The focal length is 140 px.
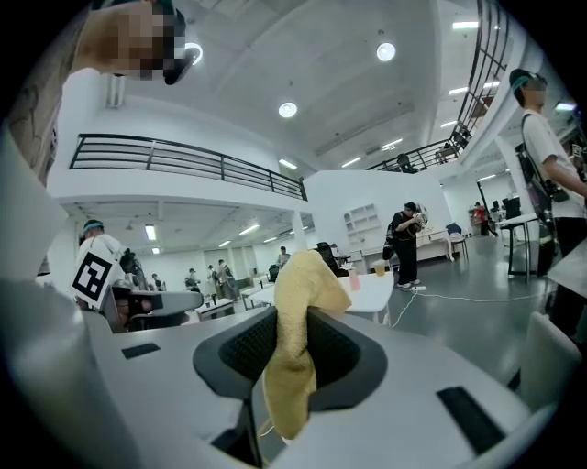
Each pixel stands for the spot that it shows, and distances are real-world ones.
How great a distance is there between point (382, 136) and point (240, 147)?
720.6cm

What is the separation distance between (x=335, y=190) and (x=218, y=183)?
329.6 centimetres

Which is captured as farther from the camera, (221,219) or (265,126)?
(265,126)

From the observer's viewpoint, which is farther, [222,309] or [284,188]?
[284,188]

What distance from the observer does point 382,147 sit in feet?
20.26

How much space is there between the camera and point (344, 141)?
5.87 meters

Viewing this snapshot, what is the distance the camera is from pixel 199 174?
236.6 centimetres

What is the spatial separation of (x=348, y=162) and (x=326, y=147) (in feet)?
6.75

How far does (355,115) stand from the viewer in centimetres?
447.3

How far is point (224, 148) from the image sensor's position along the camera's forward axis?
2953 millimetres

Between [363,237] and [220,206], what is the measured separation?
376.8 cm

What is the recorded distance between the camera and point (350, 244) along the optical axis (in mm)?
3805

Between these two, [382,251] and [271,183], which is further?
[271,183]

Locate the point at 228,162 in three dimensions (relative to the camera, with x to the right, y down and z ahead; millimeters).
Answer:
(-1581, -1790, 2893)

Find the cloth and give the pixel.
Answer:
(296, 321)

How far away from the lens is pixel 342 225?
3964 millimetres

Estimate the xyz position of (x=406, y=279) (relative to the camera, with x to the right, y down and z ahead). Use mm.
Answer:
(2171, 842, 2129)

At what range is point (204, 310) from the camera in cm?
168.9
